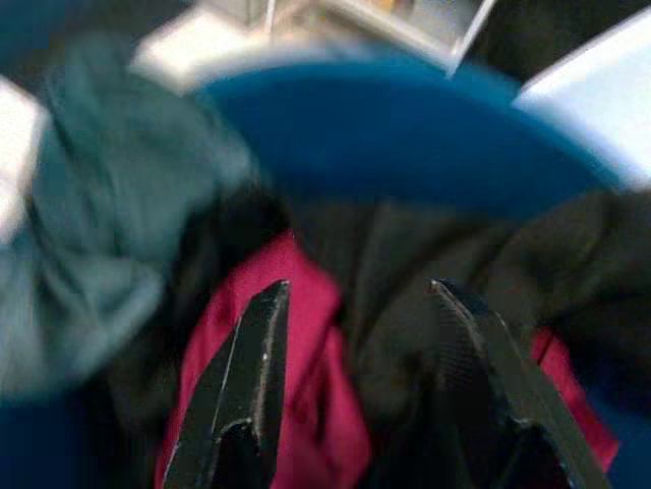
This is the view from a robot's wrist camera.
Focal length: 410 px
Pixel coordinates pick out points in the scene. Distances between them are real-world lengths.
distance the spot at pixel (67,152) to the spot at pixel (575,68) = 30.1 centimeters
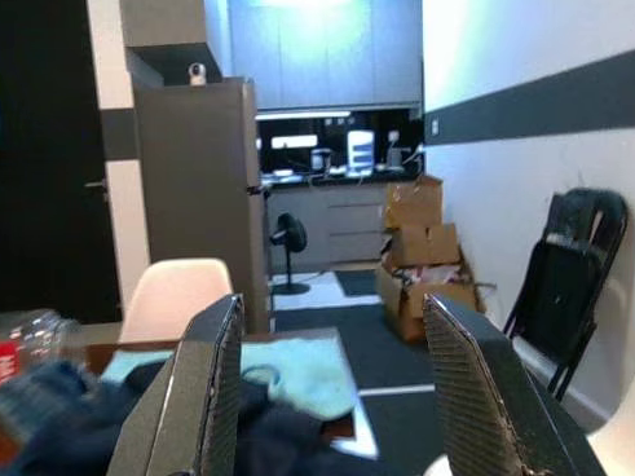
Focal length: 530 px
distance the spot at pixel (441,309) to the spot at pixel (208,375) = 4.8 centimeters
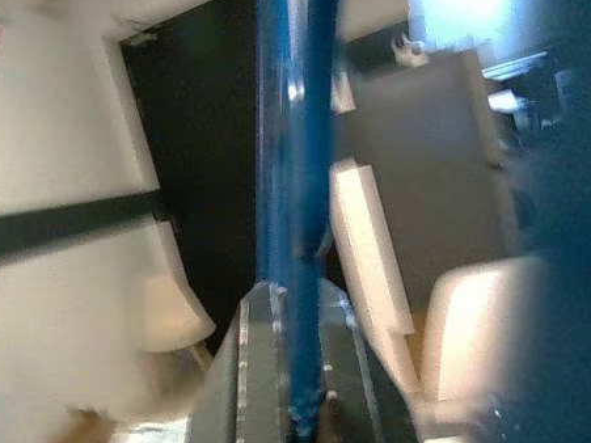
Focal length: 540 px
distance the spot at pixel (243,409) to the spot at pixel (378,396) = 1.8 centimeters
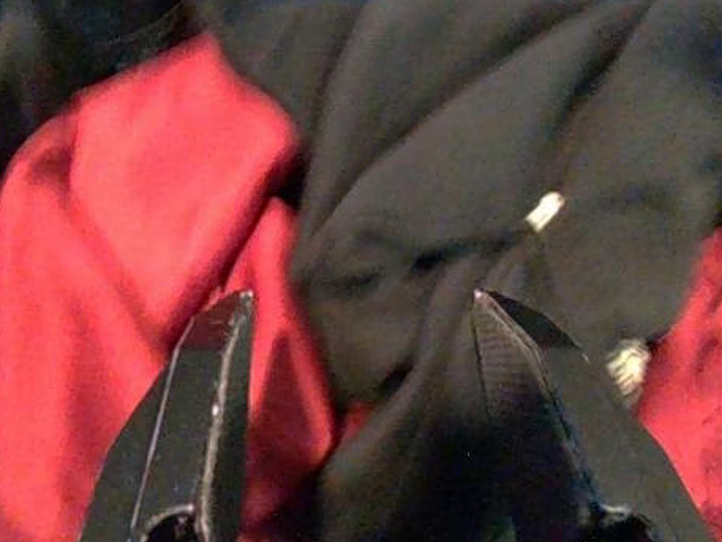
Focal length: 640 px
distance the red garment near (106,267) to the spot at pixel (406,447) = 7.2 centimeters
